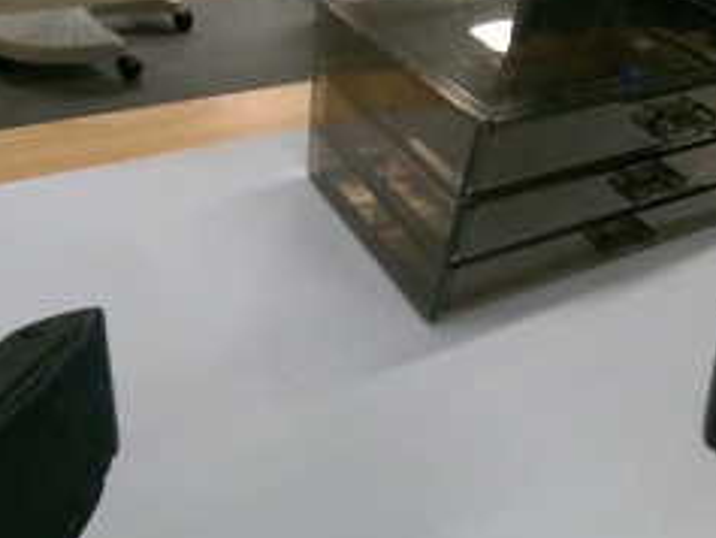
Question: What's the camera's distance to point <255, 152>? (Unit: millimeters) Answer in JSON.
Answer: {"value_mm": 400}

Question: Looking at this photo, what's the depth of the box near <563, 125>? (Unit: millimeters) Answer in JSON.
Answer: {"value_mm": 264}

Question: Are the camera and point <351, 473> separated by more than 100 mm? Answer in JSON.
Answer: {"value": true}

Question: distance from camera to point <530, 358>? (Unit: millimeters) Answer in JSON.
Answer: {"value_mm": 297}

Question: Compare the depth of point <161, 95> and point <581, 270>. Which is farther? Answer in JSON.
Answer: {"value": "point <161, 95>"}

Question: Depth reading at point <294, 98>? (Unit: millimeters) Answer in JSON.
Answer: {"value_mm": 499}

